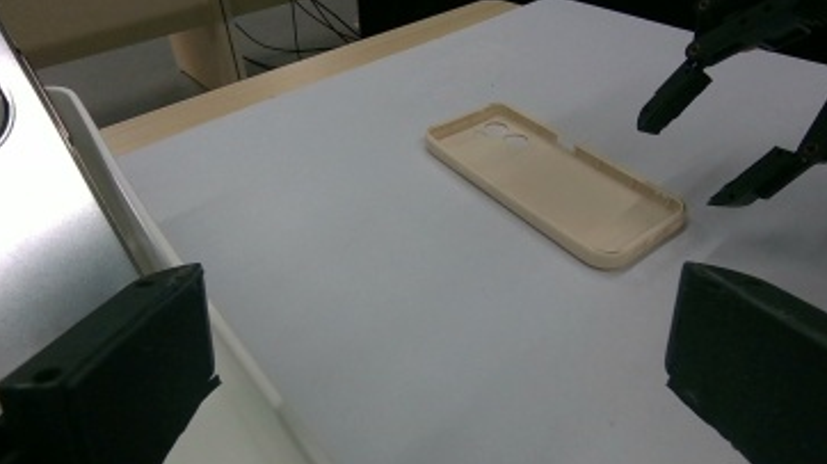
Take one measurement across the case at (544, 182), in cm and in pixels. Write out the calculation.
Real span ≈ 17.3 cm
Endpoints: (440, 126), (658, 245)
Span in pixels = sqrt((658 - 440)^2 + (245 - 126)^2) = 248 px
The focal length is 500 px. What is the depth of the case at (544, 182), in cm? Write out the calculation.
Distance from the camera = focal length * real span / span in pixels = 500 * 17.3 / 248 = 34.9 cm
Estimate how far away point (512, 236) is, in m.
0.295
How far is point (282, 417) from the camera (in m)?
0.211
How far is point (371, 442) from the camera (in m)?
0.203
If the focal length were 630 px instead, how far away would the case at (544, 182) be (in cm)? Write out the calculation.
Distance from the camera = focal length * real span / span in pixels = 630 * 17.3 / 248 = 43.9 cm
